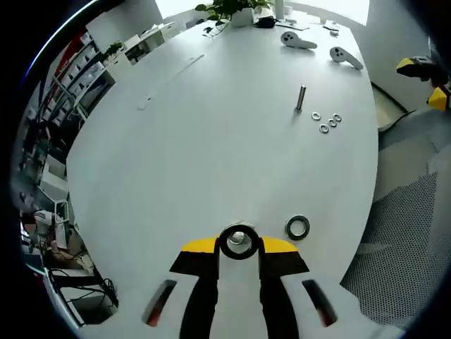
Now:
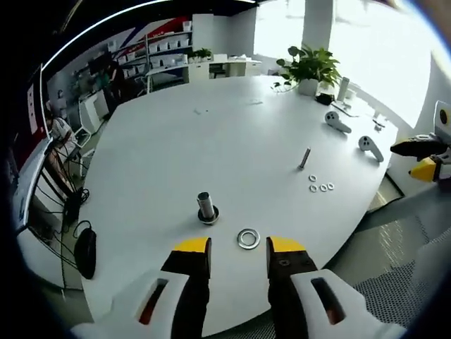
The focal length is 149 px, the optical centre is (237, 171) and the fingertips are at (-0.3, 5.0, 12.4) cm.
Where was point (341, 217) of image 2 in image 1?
[363, 149]
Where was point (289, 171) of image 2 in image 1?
[289, 119]
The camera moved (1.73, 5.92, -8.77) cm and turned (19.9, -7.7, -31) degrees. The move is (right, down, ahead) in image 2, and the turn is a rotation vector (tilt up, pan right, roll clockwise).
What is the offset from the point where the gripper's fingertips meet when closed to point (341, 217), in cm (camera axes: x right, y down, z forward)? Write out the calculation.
Match in image 1: (363, 149)
Lens distortion: too large to triangulate
Depth ≈ 23.9 cm
Right of the camera ≈ 21.2 cm
Down from the camera ≈ 9.4 cm
Offset = (right, down, depth) - fingertips = (21.2, 9.4, 23.9) - (-0.3, 5.0, 12.4) = (21.5, 4.4, 11.5) cm
If I closed now, would that point be between the fingertips? no
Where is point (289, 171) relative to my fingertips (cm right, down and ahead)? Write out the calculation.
Match in image 1: (289, 119)
Lens distortion: small
Corrected for the turn = (289, 119) rotated by (-19.9, 7.7, 31) degrees = (317, 209)
Parallax in y = 209 - 171 = 38 px
Pixels from centre = 209 - 171 = 38 px
Depth = (focal length * move down - pixels from centre * move ahead) / parallax = (149 * 5.92 - 38 * (-8.77)) / 38 = (882.08 - (-333.26)) / 38 = 1215.34 / 38 = 32.0 cm
Right of the camera ≈ 11.7 cm
Down from the camera ≈ -0.1 cm
Offset = (right, down, depth) - fingertips = (11.7, -0.1, 32.0) - (-0.3, 5.0, 12.4) = (12.0, -5.1, 19.6) cm
If I closed now, would that point be between the fingertips? no
